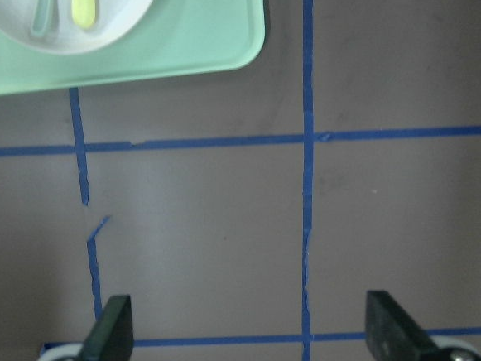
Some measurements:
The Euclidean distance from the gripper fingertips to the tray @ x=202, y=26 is 29.5 cm.
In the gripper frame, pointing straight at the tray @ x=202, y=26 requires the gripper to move up.
